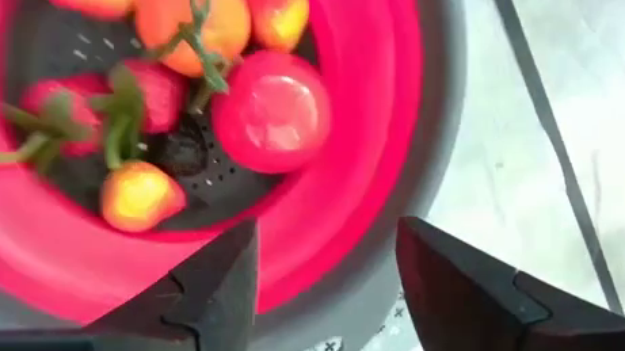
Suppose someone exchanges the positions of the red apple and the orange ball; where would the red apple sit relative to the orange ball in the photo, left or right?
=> Left
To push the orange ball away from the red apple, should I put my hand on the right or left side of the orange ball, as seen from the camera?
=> Right
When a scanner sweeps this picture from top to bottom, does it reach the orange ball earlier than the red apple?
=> Yes
